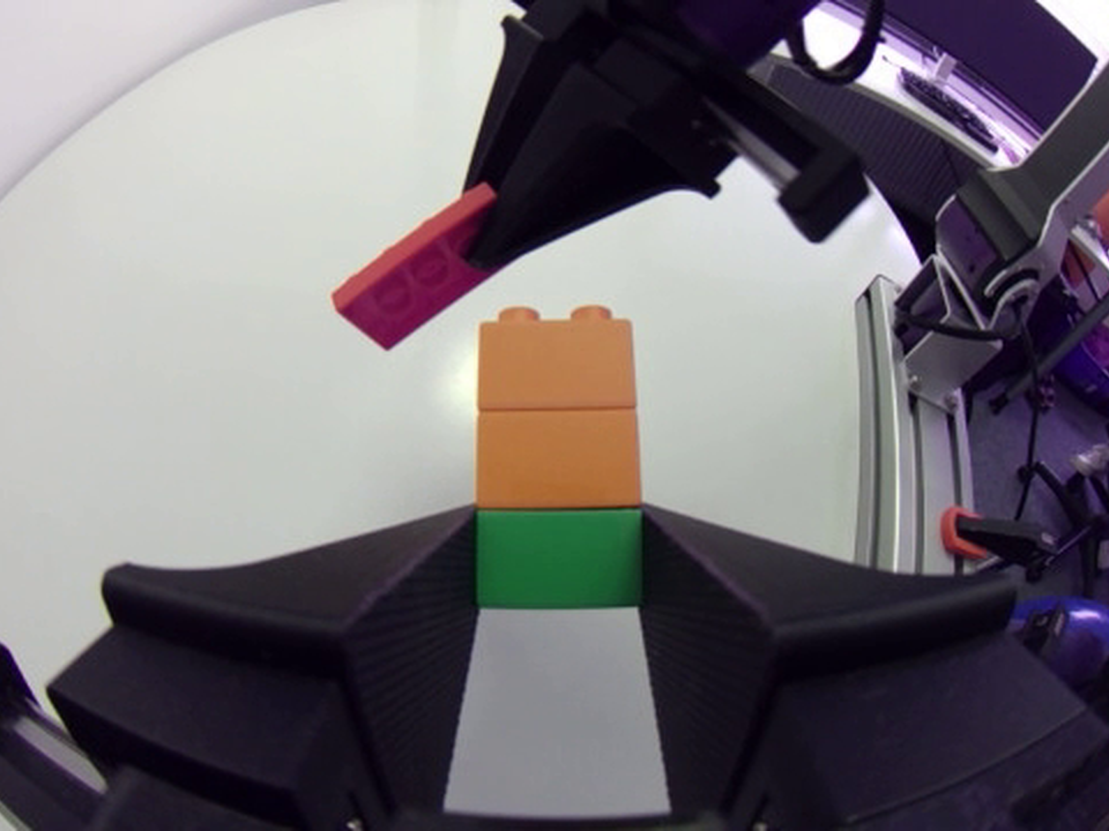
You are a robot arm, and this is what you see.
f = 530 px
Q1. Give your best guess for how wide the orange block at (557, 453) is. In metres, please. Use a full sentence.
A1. The true width of the orange block at (557, 453) is 0.02 metres.

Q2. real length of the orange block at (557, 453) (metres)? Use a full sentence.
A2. The physical length of the orange block at (557, 453) comes to roughly 0.03 metres.

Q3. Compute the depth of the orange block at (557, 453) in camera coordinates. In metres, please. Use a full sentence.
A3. Relative to the camera, the orange block at (557, 453) sits at a depth of 0.10 metres.

